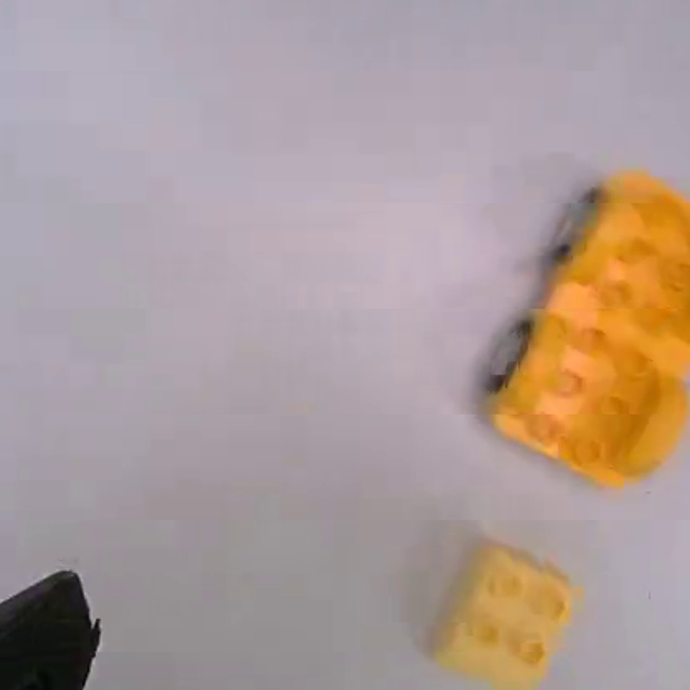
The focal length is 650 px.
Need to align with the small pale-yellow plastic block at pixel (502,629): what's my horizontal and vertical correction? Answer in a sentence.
You'd go 3.2 cm to the right and 9.4 cm down.
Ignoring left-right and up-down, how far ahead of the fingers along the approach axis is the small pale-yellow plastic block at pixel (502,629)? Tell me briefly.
Roughly 7.8 cm.
